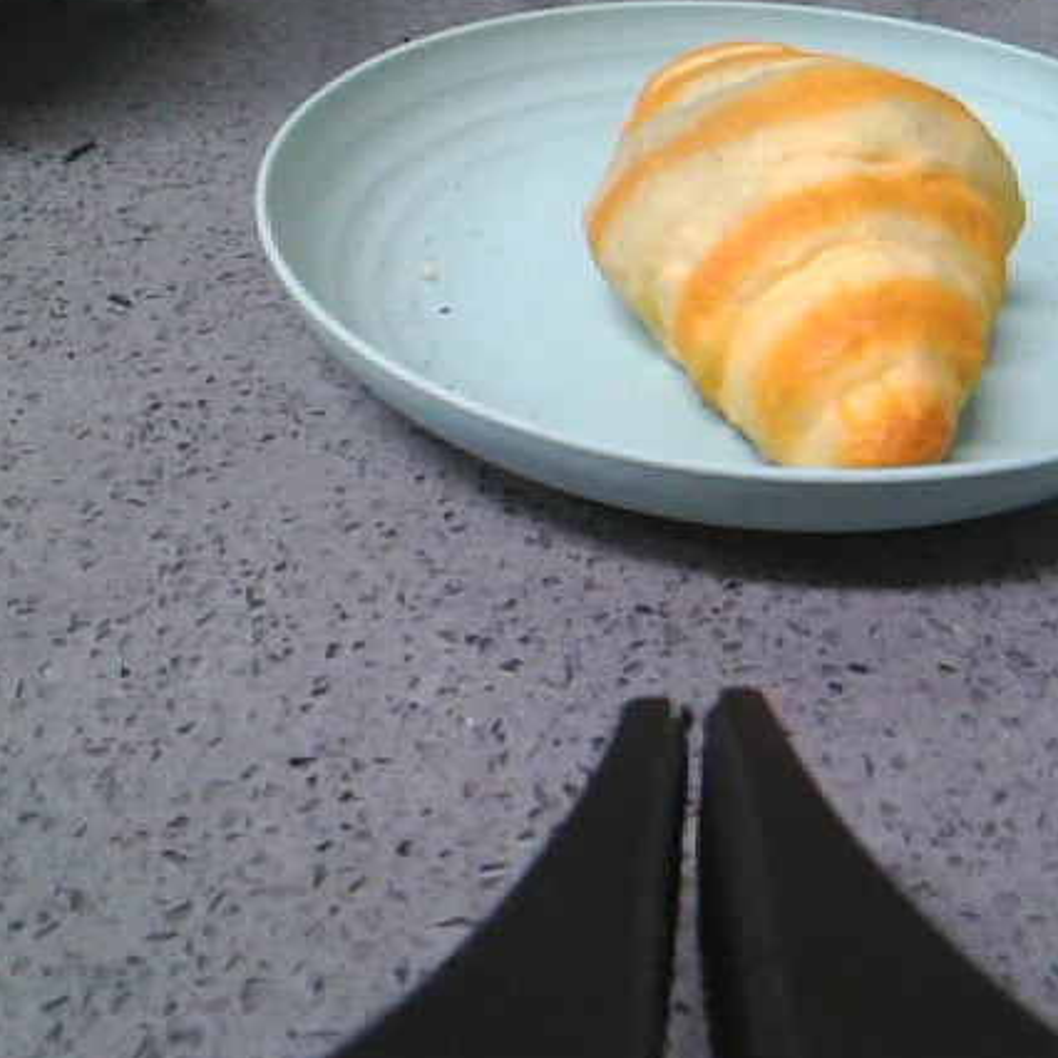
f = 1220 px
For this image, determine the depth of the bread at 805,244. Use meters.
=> Maybe 0.202 m.
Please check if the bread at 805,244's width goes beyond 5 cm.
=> Yes
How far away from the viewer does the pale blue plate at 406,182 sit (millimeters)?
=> Somewhere near 272 mm.
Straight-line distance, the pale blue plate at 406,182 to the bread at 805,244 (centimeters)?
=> It comes to 11.2 cm.
